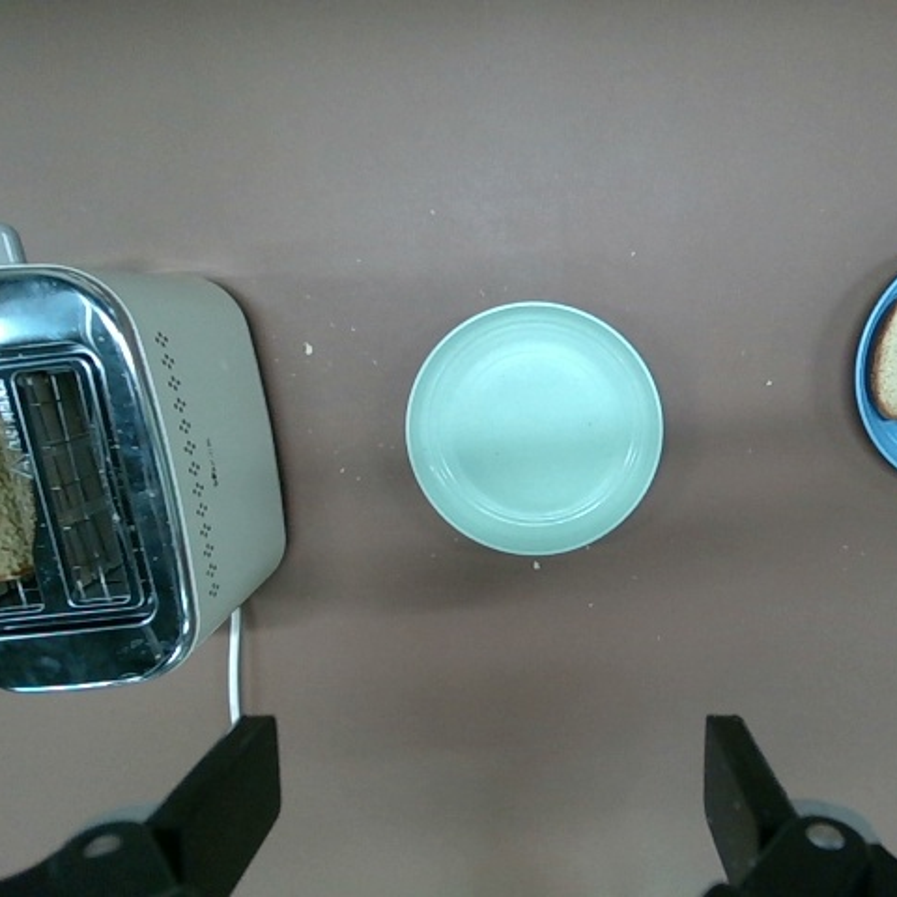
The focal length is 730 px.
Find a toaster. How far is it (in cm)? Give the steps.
Location: (120, 378)
Opposite edges: (111, 273), (111, 684)
Span in pixels = 684 - 273 = 411 px
Physical span ~ 24.4 cm
Distance = focal length * physical span / span in pixels = 730 * 24.4 / 411 = 43.3 cm
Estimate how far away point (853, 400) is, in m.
0.58
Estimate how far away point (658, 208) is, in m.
0.55
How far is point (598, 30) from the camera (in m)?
0.53
